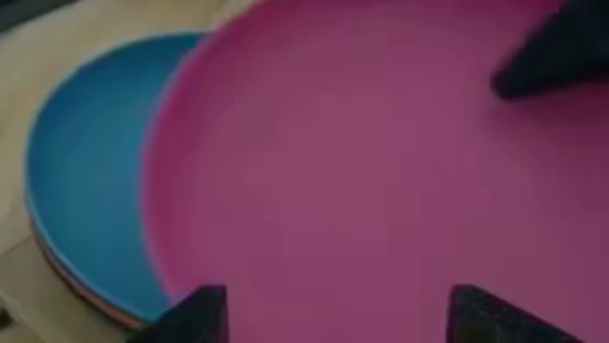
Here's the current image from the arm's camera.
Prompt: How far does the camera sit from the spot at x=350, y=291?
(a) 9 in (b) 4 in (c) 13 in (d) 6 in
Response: a

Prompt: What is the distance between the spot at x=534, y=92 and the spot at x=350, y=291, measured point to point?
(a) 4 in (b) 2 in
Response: a

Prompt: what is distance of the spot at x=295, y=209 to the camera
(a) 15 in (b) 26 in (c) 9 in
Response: c

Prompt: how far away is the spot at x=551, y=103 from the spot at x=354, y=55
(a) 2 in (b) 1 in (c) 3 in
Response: c

